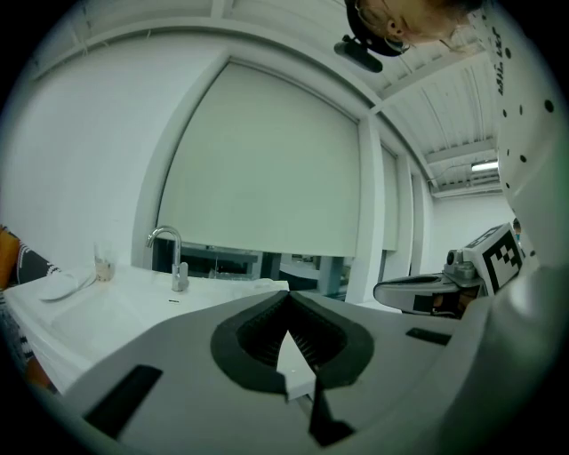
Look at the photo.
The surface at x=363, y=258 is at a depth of 1.099 meters.
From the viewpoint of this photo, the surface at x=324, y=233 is 1.009 meters away.
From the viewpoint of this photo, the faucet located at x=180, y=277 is 0.396 meters away.
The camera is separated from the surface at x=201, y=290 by 0.471 meters.
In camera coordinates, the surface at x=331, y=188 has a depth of 1.047 meters.
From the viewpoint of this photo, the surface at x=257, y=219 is 0.801 meters away.
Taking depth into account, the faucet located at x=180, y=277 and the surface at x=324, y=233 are 0.926 meters apart.
